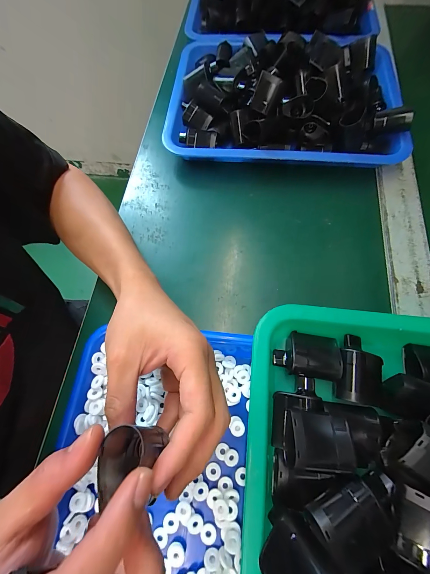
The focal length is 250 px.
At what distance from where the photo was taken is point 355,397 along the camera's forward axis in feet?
0.640

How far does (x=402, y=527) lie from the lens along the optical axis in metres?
0.157

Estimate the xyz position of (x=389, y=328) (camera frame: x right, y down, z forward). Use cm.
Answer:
(15.0, 3.5, 21.1)

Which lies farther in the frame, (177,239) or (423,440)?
(177,239)

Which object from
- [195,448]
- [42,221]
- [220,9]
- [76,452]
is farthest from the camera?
[220,9]

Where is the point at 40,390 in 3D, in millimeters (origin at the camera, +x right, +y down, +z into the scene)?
(-211, 125, 297)

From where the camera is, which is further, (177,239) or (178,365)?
(177,239)

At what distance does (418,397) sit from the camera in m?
0.196

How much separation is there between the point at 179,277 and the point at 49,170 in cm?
17.9

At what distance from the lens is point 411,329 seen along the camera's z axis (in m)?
0.209

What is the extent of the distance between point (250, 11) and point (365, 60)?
0.212 m

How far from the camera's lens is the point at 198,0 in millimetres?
442

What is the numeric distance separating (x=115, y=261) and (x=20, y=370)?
19.6 cm

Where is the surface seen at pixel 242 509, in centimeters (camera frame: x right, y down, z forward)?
(2.4, 18.9, 20.9)

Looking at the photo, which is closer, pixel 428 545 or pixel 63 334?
pixel 428 545

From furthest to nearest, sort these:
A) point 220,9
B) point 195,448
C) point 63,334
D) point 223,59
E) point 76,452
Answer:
point 220,9
point 223,59
point 63,334
point 195,448
point 76,452

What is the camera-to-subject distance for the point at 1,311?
245mm

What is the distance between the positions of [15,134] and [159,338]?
0.244m

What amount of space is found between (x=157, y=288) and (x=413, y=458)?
0.698 feet

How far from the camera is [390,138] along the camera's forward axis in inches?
12.91

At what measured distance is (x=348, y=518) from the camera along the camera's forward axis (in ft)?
0.486

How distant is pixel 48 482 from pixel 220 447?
0.152 m

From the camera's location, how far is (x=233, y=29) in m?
0.418
